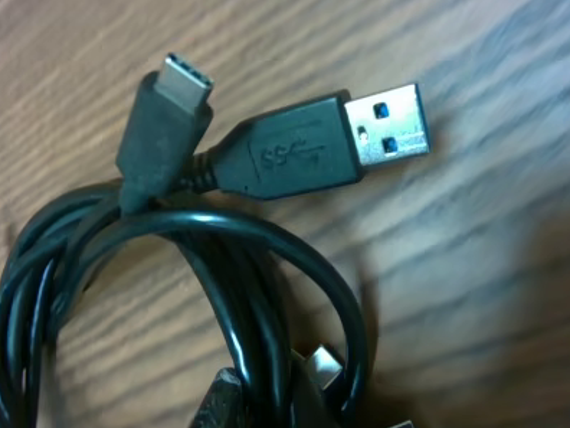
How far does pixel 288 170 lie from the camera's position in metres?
0.097

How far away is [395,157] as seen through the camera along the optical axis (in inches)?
3.65

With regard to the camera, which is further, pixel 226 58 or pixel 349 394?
pixel 226 58

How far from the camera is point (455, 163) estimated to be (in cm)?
9.7

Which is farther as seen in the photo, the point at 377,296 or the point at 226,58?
the point at 226,58

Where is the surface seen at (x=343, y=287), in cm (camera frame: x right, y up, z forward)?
(1.2, -1.5, 9.6)

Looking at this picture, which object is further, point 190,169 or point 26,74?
point 26,74

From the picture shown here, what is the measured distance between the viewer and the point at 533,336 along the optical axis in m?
0.089

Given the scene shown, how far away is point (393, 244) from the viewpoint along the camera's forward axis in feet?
0.339

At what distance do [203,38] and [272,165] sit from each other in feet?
0.180

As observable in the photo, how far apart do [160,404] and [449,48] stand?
122 mm

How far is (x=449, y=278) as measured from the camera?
3.83 inches

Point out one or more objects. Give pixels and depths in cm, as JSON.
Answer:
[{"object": "USB-C plug", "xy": [164, 111], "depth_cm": 9.0}, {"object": "USB-A plug", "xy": [362, 130], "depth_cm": 9.4}]

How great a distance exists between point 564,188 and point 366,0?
59 millimetres

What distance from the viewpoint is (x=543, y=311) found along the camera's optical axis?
8.8cm

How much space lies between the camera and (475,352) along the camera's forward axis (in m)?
0.094

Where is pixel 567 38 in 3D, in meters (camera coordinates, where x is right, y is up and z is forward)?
(0.053, 0.033, 0.088)

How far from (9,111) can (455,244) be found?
16.8 cm
